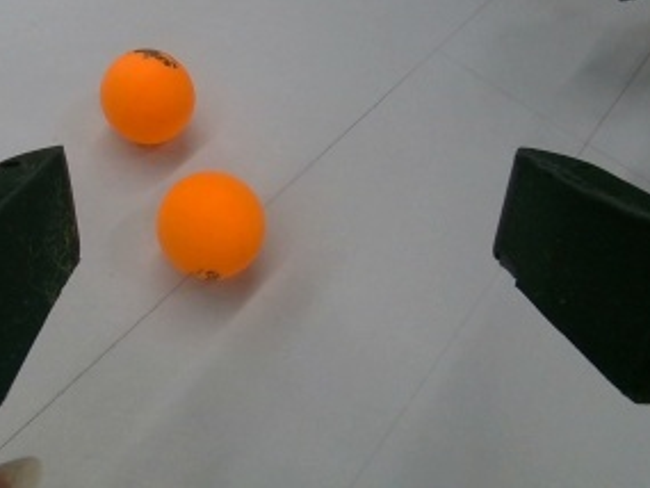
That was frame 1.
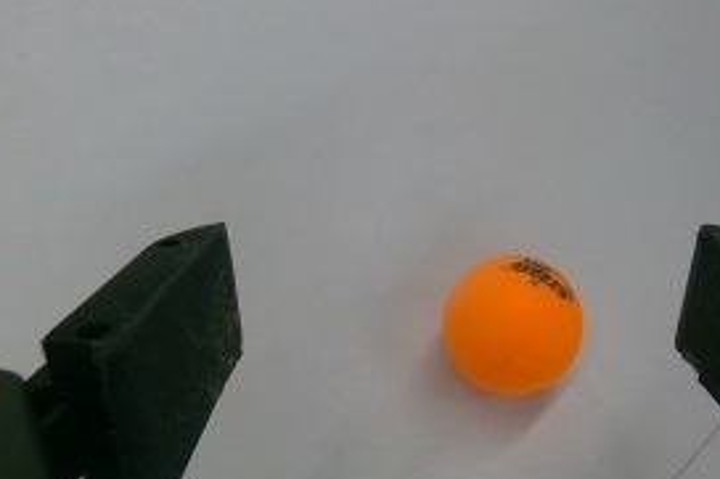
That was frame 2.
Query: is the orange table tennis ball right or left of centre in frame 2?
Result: Right
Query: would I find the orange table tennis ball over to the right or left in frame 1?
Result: Left
